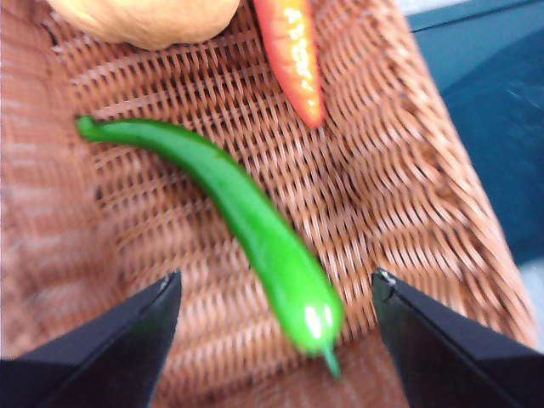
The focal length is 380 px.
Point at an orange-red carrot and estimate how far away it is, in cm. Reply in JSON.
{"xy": [293, 53], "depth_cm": 19.7}
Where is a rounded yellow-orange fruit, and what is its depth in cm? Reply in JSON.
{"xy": [150, 19], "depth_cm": 18.2}
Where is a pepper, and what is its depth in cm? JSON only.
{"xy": [226, 195], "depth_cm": 18.6}
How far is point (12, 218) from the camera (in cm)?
15.8
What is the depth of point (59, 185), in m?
0.187
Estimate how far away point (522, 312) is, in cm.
16.0
